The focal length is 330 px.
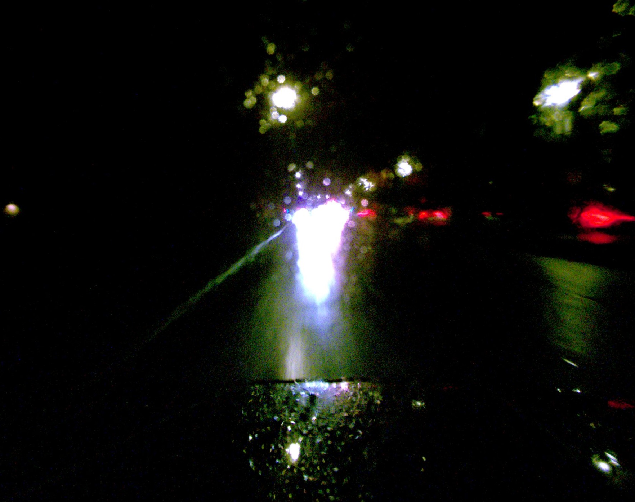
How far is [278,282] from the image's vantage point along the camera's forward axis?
7900mm

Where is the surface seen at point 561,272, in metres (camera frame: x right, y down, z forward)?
(5.81, 0.49, 8.14)

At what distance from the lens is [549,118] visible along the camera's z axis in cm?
3854

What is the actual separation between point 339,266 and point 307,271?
1176 millimetres

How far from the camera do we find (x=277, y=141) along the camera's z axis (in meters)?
21.4

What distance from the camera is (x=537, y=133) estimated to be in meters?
40.8

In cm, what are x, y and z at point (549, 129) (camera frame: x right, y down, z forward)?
(2752, -1437, 3854)

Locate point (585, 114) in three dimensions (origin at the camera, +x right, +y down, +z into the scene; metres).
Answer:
(27.82, -14.14, 33.69)

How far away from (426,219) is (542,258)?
25670 millimetres

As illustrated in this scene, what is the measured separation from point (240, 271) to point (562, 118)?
1699 inches

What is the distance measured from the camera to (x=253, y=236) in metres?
21.1

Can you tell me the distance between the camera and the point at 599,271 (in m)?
8.03

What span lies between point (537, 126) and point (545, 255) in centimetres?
4042

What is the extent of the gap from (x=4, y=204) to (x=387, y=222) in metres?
37.2

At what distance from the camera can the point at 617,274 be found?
24.8ft

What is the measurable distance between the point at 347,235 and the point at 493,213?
20079mm

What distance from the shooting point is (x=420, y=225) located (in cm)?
2402

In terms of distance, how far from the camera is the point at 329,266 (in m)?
9.82
